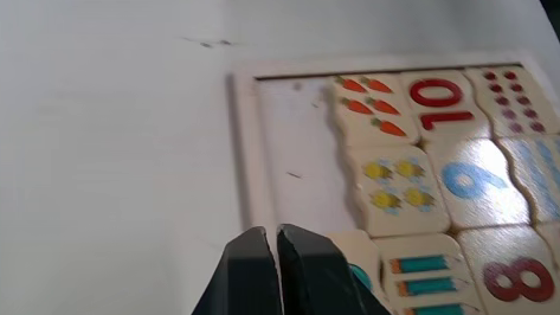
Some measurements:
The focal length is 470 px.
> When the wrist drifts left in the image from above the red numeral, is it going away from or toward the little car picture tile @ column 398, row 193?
toward
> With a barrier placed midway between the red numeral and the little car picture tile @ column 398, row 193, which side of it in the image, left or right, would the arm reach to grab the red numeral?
right
